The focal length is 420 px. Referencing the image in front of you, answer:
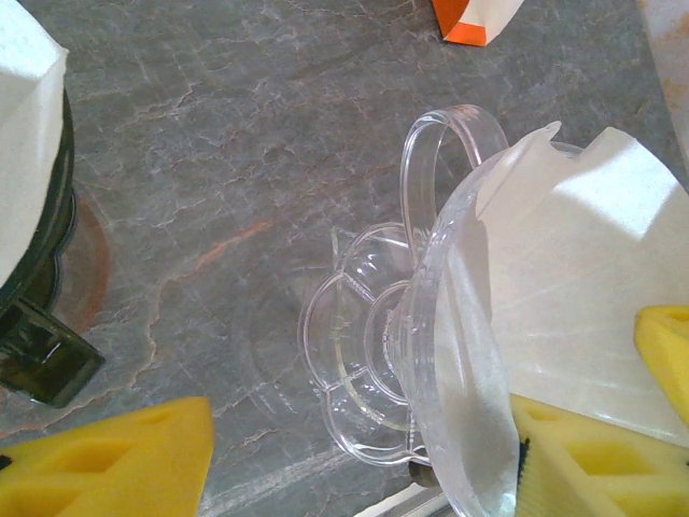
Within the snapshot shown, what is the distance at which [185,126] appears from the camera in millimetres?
257

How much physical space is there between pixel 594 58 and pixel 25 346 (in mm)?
565

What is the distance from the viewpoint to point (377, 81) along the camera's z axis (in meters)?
0.326

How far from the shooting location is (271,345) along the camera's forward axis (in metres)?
0.258

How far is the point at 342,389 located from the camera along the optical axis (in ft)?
0.894

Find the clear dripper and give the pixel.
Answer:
(361, 335)

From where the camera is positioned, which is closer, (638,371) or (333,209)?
(638,371)

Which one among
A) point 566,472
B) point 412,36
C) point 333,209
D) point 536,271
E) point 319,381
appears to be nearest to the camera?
point 566,472

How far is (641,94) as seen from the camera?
49.2 cm

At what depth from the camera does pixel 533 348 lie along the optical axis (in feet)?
0.452

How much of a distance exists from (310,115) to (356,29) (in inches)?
3.53

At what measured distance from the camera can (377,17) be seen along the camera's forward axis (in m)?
0.336

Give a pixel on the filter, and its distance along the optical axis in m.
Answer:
(581,280), 0.132 m

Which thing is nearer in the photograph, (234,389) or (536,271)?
(536,271)

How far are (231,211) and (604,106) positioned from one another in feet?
1.399

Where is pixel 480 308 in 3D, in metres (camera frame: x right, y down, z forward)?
(0.026, 0.009, 0.079)

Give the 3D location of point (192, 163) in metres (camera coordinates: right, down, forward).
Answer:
(-0.089, -0.058, 0.255)

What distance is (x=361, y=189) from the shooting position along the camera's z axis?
30.4cm

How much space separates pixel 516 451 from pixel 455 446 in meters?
0.011
